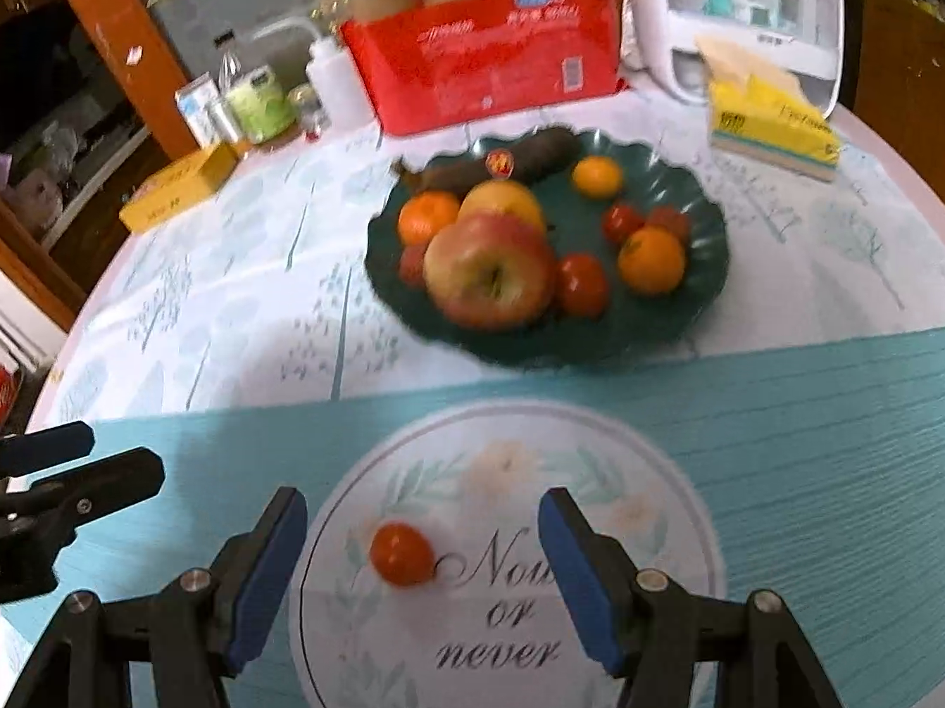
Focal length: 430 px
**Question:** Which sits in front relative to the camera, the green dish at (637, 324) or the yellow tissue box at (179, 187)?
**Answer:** green dish

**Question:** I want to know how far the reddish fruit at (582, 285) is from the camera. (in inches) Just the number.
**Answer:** 8.2

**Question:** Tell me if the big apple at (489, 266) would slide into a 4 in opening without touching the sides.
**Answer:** yes

